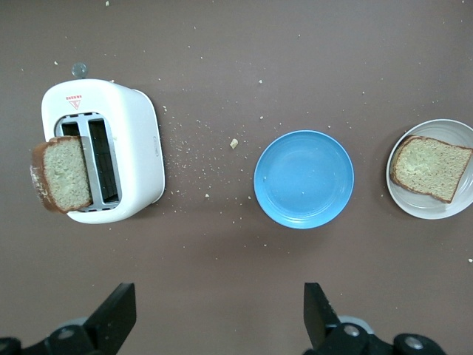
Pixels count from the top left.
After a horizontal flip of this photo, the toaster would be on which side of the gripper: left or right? Right
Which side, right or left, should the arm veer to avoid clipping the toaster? Right
